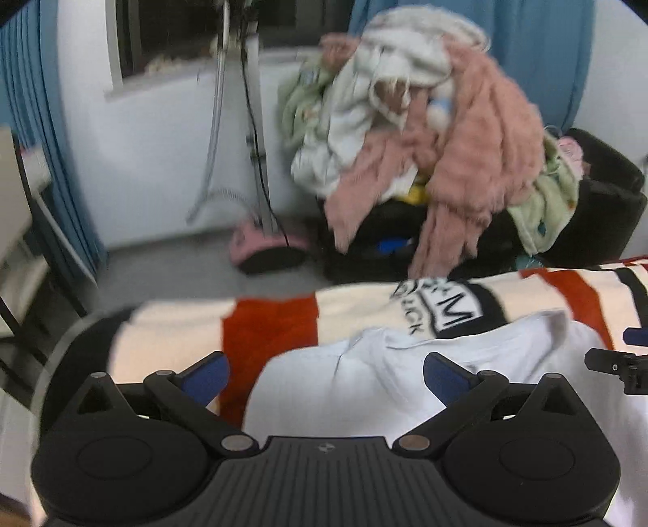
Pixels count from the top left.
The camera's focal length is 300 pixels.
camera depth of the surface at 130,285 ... 1120 millimeters
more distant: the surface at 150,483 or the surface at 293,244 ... The surface at 293,244
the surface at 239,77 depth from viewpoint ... 754 millimeters
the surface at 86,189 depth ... 969 millimeters
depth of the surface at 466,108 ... 614 millimeters
